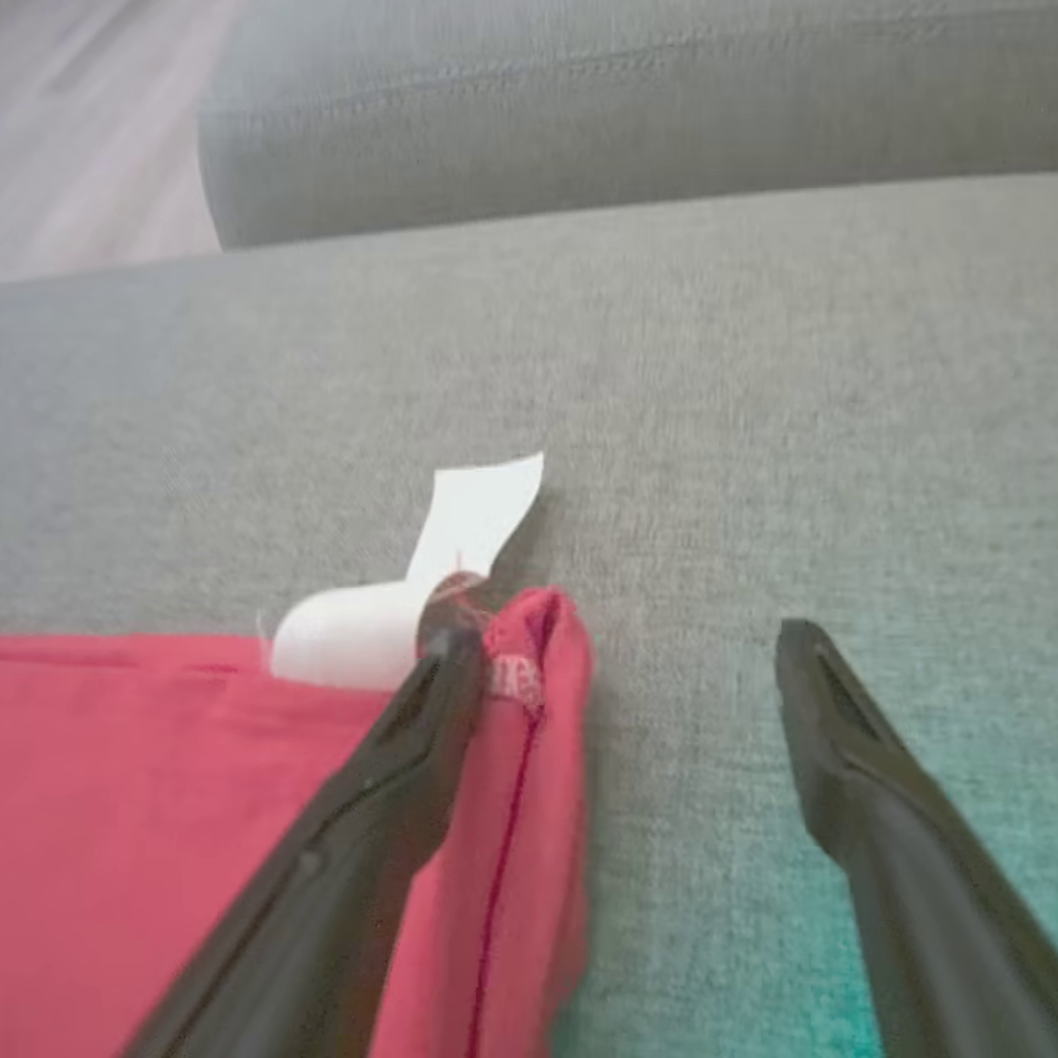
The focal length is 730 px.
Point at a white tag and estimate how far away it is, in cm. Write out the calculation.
Position in the image: (482, 490)
Endpoints: (307, 681), (543, 460)
Apparent size = √((543 - 307)² + (681 - 460)²) = 323 px
Real size ≈ 6.1 cm
Depth = focal length · real size / apparent size = 730 · 6.1 / 323 = 13.8 cm
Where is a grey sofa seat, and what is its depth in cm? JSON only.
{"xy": [398, 112], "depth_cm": 35.1}
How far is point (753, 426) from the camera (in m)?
0.146
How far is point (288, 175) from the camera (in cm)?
37.6
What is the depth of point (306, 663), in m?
0.120
